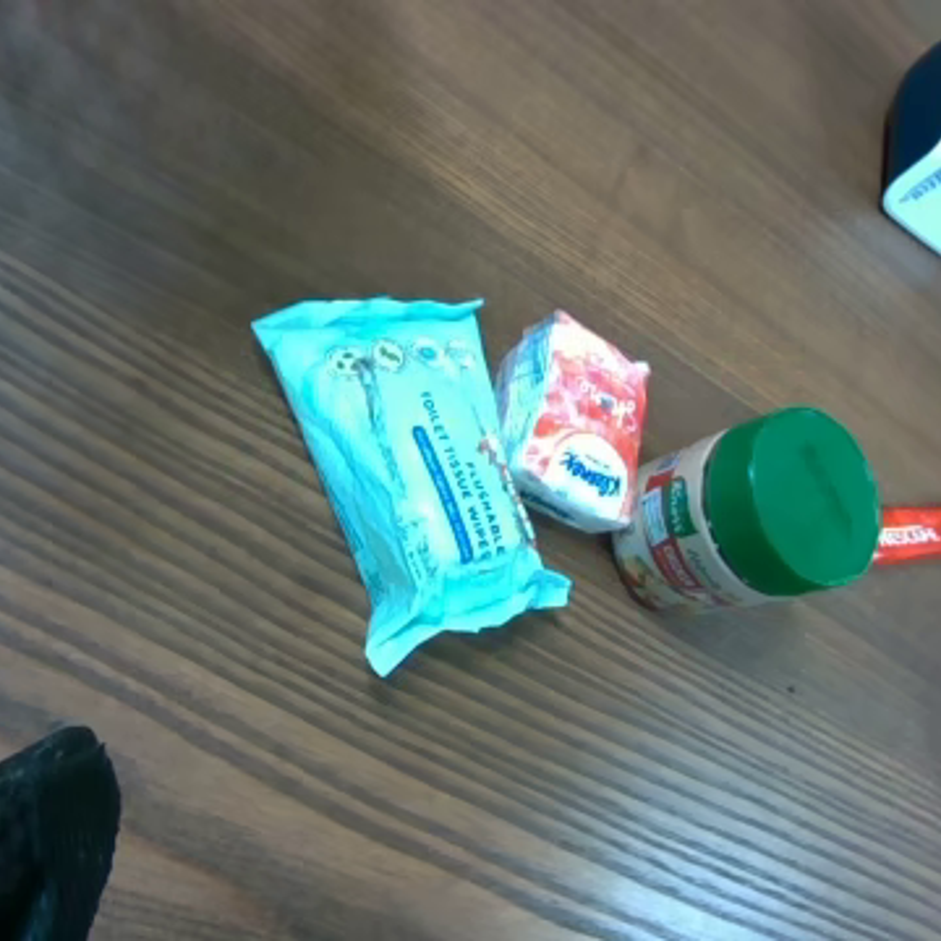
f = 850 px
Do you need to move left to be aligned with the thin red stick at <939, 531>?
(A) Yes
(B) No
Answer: (B)
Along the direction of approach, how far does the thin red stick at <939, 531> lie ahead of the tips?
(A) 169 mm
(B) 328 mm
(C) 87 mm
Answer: (B)
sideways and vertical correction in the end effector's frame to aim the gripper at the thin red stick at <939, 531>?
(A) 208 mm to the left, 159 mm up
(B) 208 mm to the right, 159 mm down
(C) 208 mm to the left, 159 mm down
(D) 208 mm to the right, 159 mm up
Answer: (B)
